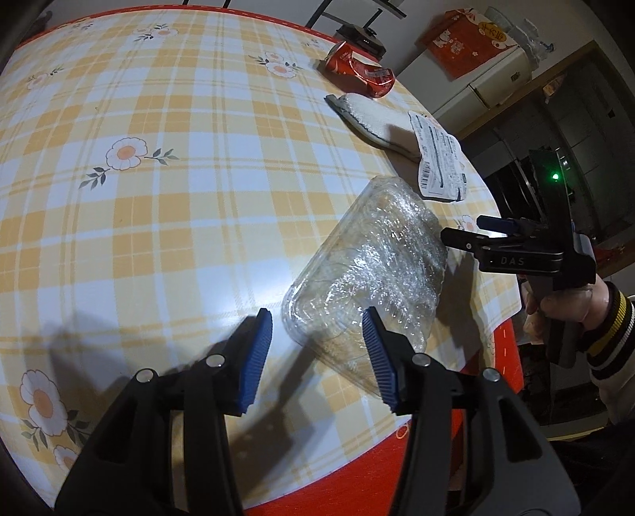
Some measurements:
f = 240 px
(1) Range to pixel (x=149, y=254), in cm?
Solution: 11.0 cm.
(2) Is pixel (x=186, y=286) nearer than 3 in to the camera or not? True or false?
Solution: False.
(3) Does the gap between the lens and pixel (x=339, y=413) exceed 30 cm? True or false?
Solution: False.
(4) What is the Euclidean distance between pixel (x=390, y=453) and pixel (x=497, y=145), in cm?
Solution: 351.3 cm.
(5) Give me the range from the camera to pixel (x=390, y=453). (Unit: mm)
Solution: 137 mm.
